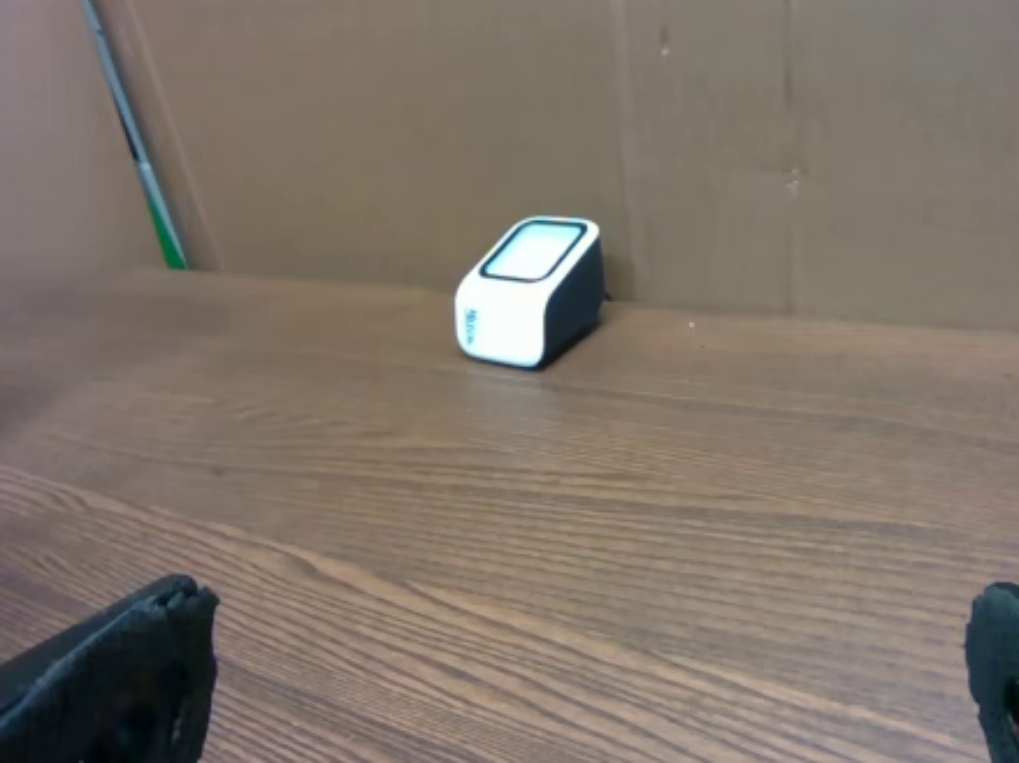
If I'm looking through this camera, how far away is the small white scanner located at (530, 295)?
Answer:
22.9 in
Find the true width of the small white scanner located at (530, 295).
Answer:
4.8 in
